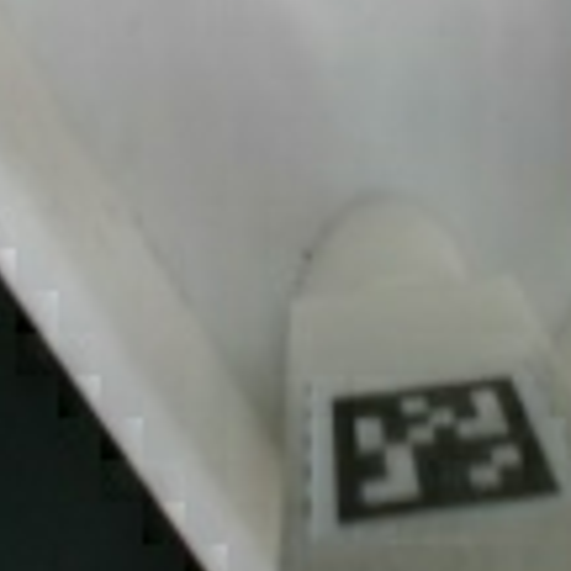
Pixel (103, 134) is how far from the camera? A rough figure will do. approximately 14 cm
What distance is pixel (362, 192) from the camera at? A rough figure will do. approximately 14 cm
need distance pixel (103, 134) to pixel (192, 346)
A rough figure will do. approximately 2 cm
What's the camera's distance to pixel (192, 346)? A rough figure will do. approximately 13 cm
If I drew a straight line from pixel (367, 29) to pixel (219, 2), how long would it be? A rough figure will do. approximately 2 cm
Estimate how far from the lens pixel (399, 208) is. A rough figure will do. approximately 13 cm
